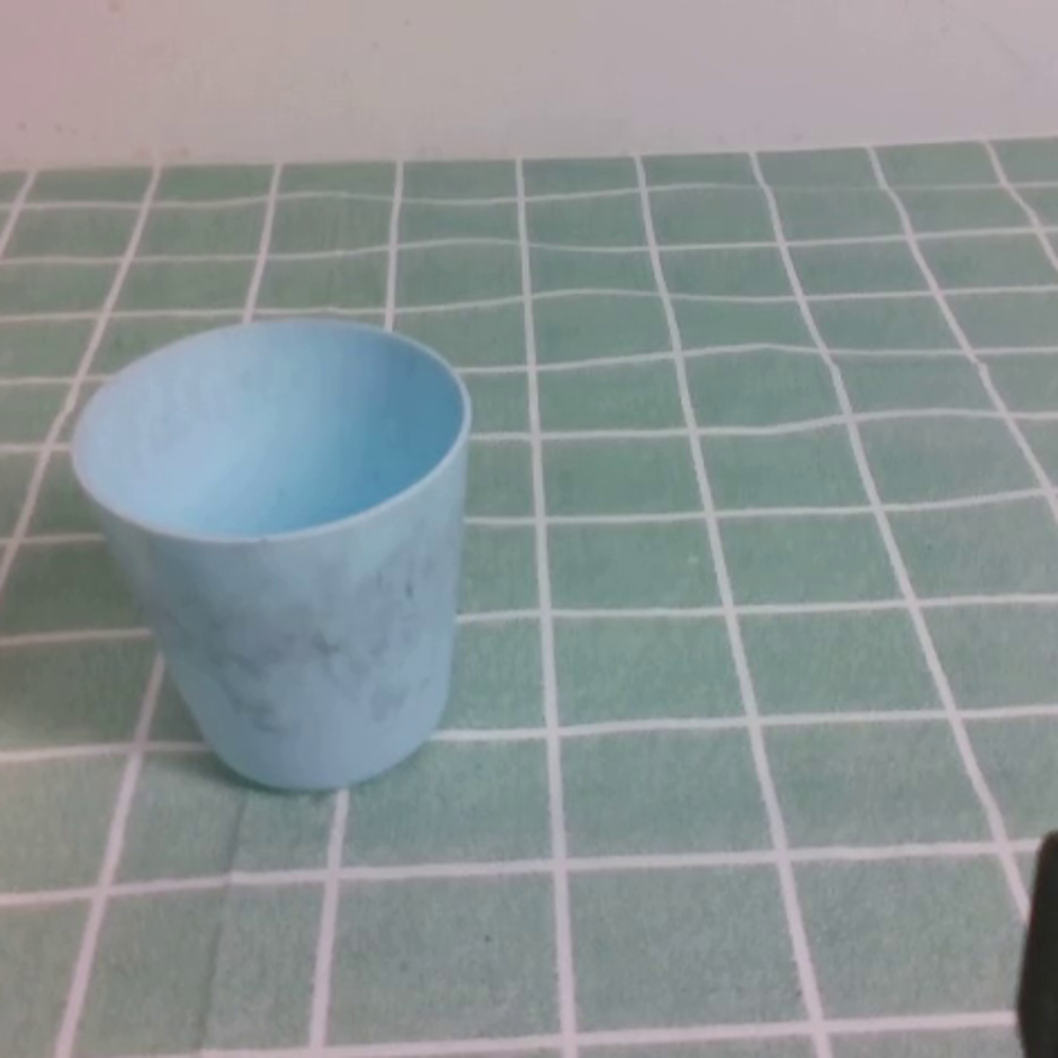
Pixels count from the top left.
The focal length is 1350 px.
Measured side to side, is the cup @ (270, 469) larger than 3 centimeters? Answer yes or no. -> Yes
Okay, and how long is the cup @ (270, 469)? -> 10.8 centimeters
